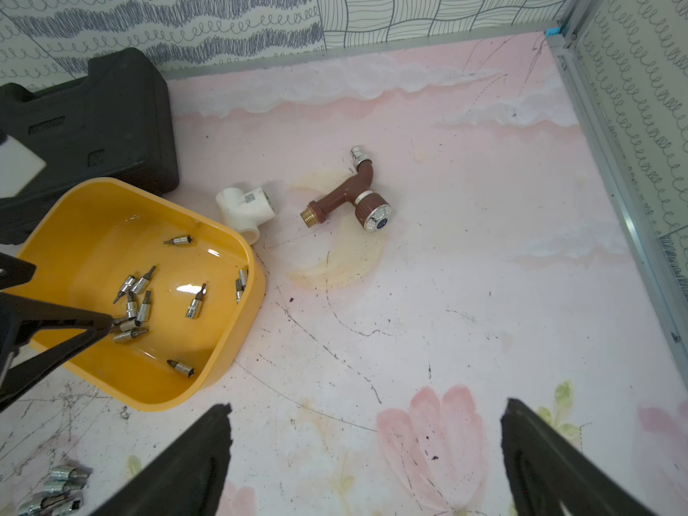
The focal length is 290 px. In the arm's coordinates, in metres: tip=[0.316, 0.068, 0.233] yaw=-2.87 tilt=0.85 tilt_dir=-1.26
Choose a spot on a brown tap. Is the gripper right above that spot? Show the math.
Brown tap: pixel (354, 192)
Going straight down, the gripper lands at: (374, 389)
Gap right in the image ≈ -0.022 m
Gap up in the image ≈ 0.200 m
Image right, in the arm's axes = (cos(yaw), sin(yaw)) = (cos(-2.87), sin(-2.87)) = (-0.963, -0.268)
Image up, in the arm's axes = (-sin(yaw), cos(yaw)) = (0.268, -0.963)
Move = gap right × image right + gap up × image up = -0.022 × (-0.963, -0.268) + 0.200 × (0.268, -0.963) = (0.075, -0.187) m
Goal = tip + move = (0.316, 0.068) + (0.075, -0.187) = (0.391, -0.119) m
Length of the move = √(0.075² + (-0.187)²) = 0.201 m
Lined up (within 0.02 m)? 0.201 ≥ 0.02, so no
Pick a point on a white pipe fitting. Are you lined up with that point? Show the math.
White pipe fitting: pixel (247, 210)
Going straight down, the gripper lands at: (374, 389)
Gap right in the image ≈ -0.141 m
Gap up in the image ≈ 0.174 m
Image right, in the arm's axes = (cos(yaw), sin(yaw)) = (cos(-2.87), sin(-2.87)) = (-0.963, -0.268)
Image up, in the arm's axes = (-sin(yaw), cos(yaw)) = (0.268, -0.963)
Move = gap right × image right + gap up × image up = -0.141 × (-0.963, -0.268) + 0.174 × (0.268, -0.963) = (0.182, -0.130) m
Goal = tip + move = (0.316, 0.068) + (0.182, -0.130) = (0.498, -0.062) m
Length of the move = √(0.182² + (-0.130)²) = 0.224 m
Lined up (within 0.02 m)? 0.224 ≥ 0.02, so no
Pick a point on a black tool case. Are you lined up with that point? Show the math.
Black tool case: pixel (96, 124)
Going straight down, the gripper lands at: (374, 389)
Gap right in the image ≈ -0.327 m
Gap up in the image ≈ 0.266 m
Image right, in the arm's axes = (cos(yaw), sin(yaw)) = (cos(-2.87), sin(-2.87)) = (-0.963, -0.268)
Image up, in the arm's axes = (-sin(yaw), cos(yaw)) = (0.268, -0.963)
Move = gap right × image right + gap up × image up = -0.327 × (-0.963, -0.268) + 0.266 × (0.268, -0.963) = (0.386, -0.169) m
Goal = tip + move = (0.316, 0.068) + (0.386, -0.169) = (0.702, -0.101) m
Length of the move = √(0.386² + (-0.169)²) = 0.421 m
Lined up (within 0.02 m)? 0.421 ≥ 0.02, so no
